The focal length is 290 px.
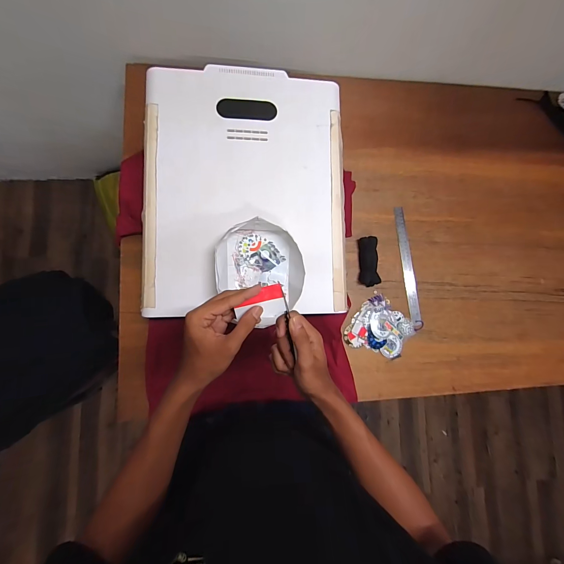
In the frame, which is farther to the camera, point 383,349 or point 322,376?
point 383,349

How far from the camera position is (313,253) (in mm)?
604

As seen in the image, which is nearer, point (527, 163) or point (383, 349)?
point (383, 349)

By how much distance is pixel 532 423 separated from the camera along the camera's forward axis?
1.676 m

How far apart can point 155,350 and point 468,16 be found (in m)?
1.056

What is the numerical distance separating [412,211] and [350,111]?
331 millimetres

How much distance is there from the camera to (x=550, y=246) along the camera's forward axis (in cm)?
86.3

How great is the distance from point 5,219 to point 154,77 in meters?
1.439

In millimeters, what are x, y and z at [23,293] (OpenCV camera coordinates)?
(-767, 34, 872)

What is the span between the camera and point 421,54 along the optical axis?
2.589 ft

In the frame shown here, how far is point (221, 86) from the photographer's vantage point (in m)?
0.608

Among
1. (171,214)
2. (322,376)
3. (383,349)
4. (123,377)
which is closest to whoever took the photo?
(322,376)

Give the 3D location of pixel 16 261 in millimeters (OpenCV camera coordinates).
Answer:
(-1310, -101, 1454)

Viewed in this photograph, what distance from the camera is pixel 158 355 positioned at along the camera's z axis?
64.7cm

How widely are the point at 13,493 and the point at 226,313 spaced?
67.13 inches

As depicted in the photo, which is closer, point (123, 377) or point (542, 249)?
point (123, 377)

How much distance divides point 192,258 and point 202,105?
31.6 centimetres

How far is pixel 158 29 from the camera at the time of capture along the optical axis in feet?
3.039

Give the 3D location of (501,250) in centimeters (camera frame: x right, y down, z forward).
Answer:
(62.8, -9.1, 84.3)

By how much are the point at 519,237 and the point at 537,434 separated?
59.24 inches

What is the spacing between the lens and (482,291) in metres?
0.825

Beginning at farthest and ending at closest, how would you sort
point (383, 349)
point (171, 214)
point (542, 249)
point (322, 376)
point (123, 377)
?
point (542, 249) → point (383, 349) → point (123, 377) → point (171, 214) → point (322, 376)

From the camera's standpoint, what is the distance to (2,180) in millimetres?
1469
